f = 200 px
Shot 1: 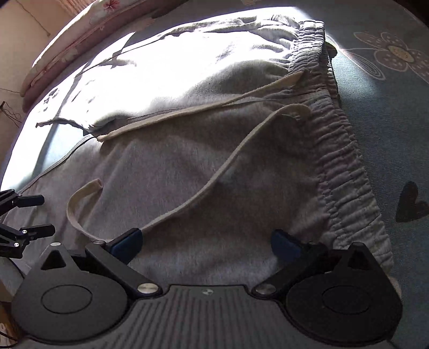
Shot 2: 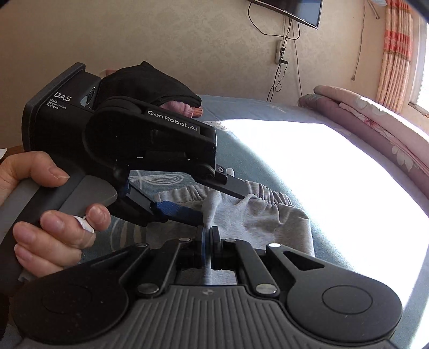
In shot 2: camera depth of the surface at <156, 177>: 31.4 cm
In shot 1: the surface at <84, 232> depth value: 18.7 cm
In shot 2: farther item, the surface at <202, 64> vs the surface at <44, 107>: the surface at <202, 64>
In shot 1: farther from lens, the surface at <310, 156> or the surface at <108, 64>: the surface at <108, 64>
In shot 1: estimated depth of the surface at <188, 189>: 17.0 cm
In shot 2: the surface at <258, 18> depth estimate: 104.4 cm
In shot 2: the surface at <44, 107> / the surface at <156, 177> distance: 22.6 cm
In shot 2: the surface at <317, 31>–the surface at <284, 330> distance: 204.5 cm
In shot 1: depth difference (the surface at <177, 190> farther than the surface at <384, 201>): 6.1 cm
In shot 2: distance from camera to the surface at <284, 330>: 3.9 cm
